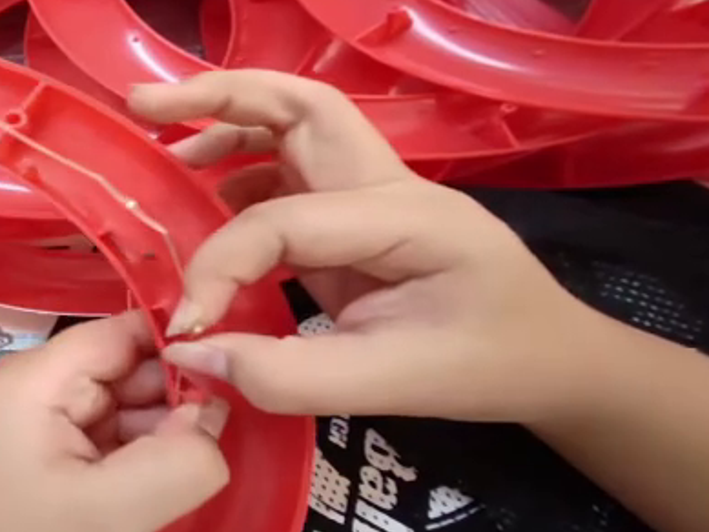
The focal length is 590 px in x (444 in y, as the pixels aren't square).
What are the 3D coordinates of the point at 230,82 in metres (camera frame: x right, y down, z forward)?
(-0.025, -0.055, 0.137)

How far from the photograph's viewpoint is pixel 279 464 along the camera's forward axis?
0.554 ft

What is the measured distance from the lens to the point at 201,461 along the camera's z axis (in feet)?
0.455

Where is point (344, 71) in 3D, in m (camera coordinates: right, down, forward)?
(-0.003, -0.108, 0.272)

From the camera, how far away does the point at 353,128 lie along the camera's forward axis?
0.151 m

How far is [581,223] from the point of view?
0.867ft

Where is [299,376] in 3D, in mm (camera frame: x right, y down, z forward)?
(-11, 31, 136)

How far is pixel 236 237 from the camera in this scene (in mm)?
135

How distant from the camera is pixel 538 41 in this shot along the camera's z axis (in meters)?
0.260

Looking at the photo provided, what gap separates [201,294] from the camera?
5.33 inches

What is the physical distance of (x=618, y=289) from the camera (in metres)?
0.267

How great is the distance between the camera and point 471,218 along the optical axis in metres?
0.151
